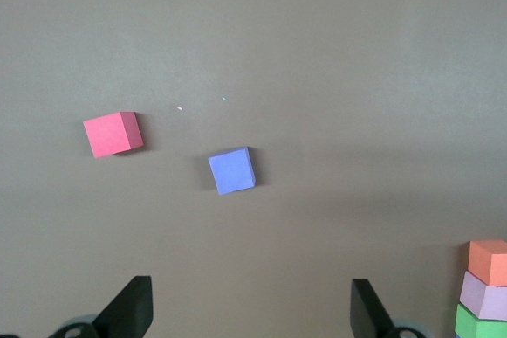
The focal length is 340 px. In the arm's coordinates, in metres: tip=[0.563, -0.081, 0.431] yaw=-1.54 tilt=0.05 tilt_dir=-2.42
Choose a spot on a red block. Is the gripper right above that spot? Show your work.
Red block: at (113, 134)
Where the gripper would land: (260, 172)
Error right in the picture ≈ -0.225 m
Error up in the picture ≈ 0.071 m
Picture right, in the arm's axes = (cos(yaw), sin(yaw)) = (cos(-1.54), sin(-1.54)) = (0.031, -1.000)
Picture up, in the arm's axes = (-sin(yaw), cos(yaw)) = (1.000, 0.031)
Move = error right × picture right + error up × picture up = -0.225 × (0.031, -1.000) + 0.071 × (1.000, 0.031) = (0.064, 0.227) m
Goal = tip + move = (0.563, -0.081) + (0.064, 0.227) = (0.627, 0.146) m
Length of the move = √(0.064² + 0.227²) = 0.236 m
Lined up (within 0.02 m)? 0.236 ≥ 0.02, so no
